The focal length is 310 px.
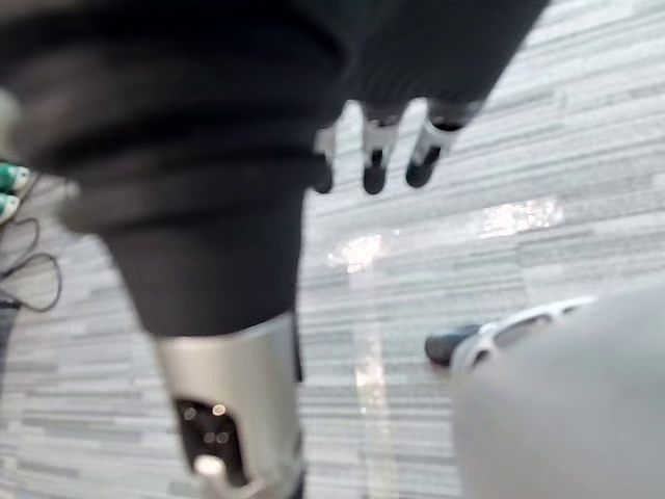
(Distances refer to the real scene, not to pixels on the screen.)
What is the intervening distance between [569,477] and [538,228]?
17.75 inches

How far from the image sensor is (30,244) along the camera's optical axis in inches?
43.96

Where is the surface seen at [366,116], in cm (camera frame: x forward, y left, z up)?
(11.7, -1.6, 5.4)

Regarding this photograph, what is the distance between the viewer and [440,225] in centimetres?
55.8

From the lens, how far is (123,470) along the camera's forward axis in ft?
2.327

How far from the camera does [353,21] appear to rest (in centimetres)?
5.3

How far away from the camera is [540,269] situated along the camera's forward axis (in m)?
0.480

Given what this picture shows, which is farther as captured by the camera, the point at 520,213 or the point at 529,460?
the point at 520,213

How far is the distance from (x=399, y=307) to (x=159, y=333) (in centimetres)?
53.0

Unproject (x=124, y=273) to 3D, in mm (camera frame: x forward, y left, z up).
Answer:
(50, 32, -2)

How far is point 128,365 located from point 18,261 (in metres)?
0.763

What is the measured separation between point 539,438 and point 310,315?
47.7 cm

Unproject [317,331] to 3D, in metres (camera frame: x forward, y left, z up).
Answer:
(0.602, 0.013, -0.136)

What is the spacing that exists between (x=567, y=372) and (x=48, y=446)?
46.54 inches

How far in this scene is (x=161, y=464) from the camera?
2.207 feet

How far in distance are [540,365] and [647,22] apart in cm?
69.7

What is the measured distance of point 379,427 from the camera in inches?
20.31

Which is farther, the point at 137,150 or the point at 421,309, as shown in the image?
the point at 421,309

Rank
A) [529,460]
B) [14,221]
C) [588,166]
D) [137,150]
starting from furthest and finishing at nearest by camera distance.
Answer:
1. [14,221]
2. [588,166]
3. [529,460]
4. [137,150]

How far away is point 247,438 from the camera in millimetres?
50

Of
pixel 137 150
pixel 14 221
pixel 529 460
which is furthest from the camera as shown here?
pixel 14 221

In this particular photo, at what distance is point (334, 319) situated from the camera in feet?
1.948

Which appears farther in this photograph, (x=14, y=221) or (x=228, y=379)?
(x=14, y=221)
